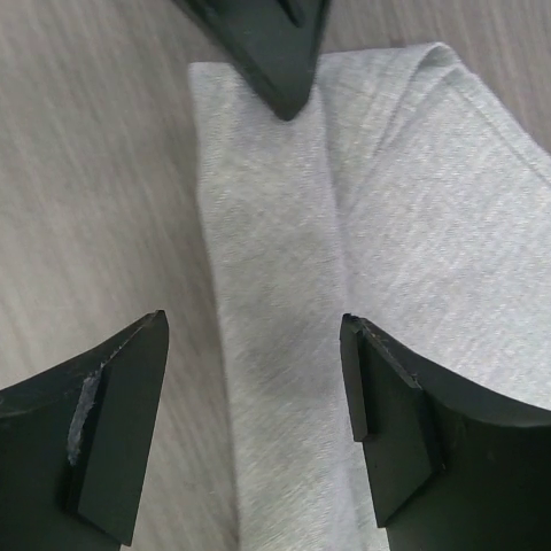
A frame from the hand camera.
How far sideways must you move the gripper to be aligned with the cloth at x=403, y=207? [millimetres] Roughly is fine. Say it as you would aloud. Right: sixty-eight millimetres.
